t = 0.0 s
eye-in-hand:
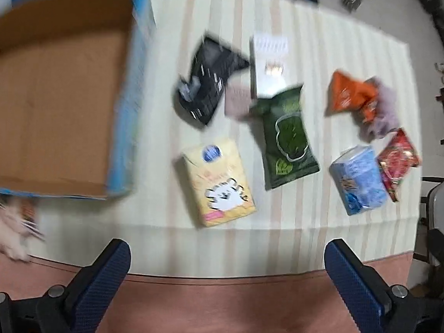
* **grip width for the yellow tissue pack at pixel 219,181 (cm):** 6.2
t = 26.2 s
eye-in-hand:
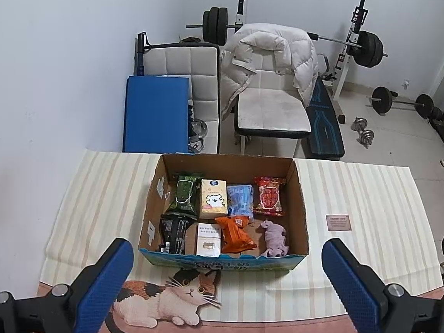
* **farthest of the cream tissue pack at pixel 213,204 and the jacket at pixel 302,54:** jacket
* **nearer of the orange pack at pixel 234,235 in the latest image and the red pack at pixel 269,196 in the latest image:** orange pack
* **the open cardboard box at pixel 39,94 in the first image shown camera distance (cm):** 26.3
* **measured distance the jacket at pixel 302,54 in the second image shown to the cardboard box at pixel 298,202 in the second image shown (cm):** 108.4
